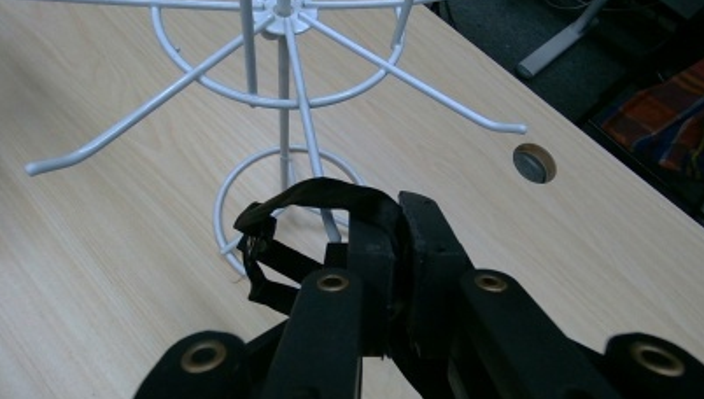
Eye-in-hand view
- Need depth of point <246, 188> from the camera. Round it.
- 0.34 meters
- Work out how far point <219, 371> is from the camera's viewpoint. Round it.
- 0.06 meters
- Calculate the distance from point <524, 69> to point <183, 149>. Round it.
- 1.23 meters
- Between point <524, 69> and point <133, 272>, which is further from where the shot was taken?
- Point <524, 69>
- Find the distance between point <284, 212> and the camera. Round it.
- 0.33 meters
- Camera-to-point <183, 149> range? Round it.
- 0.35 meters
